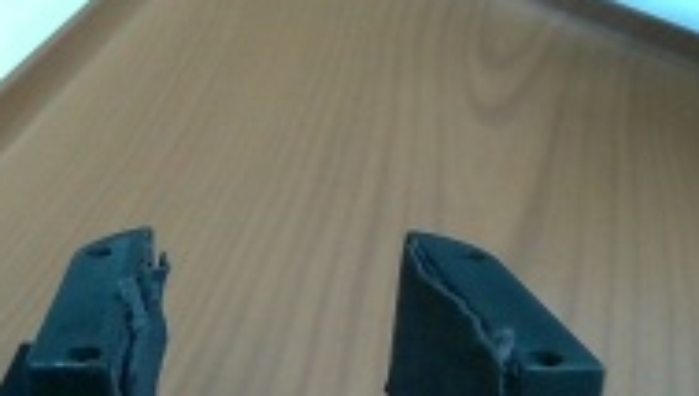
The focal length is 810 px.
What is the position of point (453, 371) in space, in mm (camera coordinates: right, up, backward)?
(11, -19, -88)

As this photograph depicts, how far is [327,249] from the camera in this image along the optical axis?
0.198 m

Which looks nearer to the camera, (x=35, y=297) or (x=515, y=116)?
(x=35, y=297)

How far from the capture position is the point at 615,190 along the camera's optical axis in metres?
0.266

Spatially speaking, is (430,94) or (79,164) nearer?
(79,164)

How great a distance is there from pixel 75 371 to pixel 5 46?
0.180 metres

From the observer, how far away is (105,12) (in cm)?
23.5

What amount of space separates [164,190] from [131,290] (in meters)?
0.110

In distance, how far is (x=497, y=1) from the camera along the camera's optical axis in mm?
353

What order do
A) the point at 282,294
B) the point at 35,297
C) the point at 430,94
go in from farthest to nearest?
1. the point at 430,94
2. the point at 282,294
3. the point at 35,297

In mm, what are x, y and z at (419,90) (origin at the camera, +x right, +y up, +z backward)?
(21, 34, -274)

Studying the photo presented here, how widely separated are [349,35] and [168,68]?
77mm

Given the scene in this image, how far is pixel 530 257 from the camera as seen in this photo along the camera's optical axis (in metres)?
0.224

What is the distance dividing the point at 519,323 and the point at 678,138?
24.4 cm

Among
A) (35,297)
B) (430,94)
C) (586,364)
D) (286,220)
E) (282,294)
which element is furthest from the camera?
(430,94)

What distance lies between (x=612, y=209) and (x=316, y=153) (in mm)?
92

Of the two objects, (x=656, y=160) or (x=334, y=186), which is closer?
(x=334, y=186)

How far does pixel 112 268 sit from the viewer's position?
3.48 inches

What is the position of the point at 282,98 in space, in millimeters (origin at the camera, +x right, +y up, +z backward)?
(-21, 29, -244)

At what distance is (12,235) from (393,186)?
0.105 meters

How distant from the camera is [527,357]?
78 mm

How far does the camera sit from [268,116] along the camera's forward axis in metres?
0.234

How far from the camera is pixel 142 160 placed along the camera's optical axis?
200 mm
